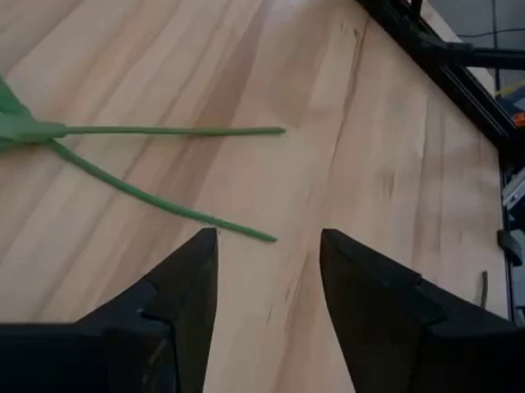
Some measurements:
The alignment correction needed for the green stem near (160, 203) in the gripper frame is 2.5 inches to the left and 1.9 inches down.
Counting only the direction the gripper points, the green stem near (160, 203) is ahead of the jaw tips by 5.8 inches.
